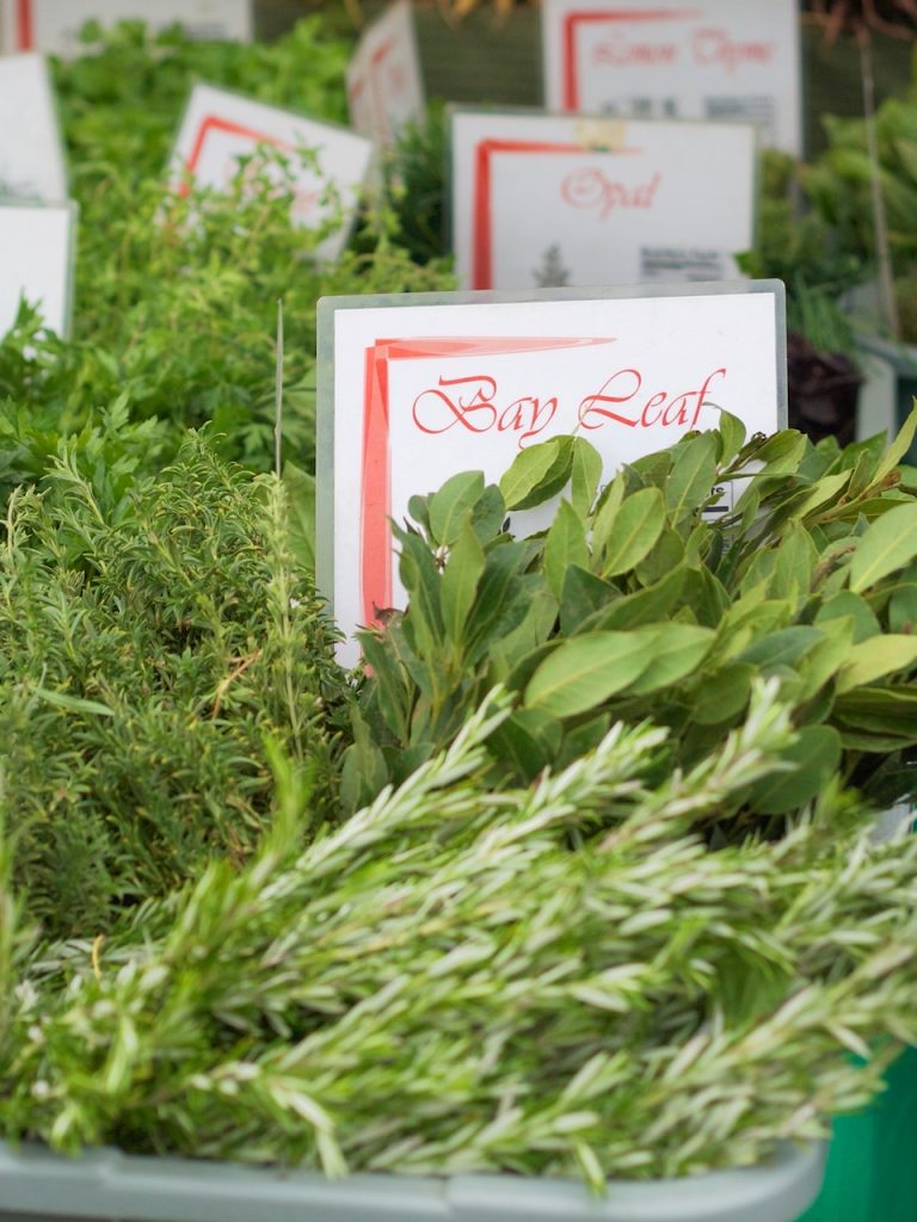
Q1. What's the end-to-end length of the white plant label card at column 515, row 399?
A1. Around 15.8 cm

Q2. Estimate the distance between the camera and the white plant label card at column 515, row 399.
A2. Around 67.2 cm

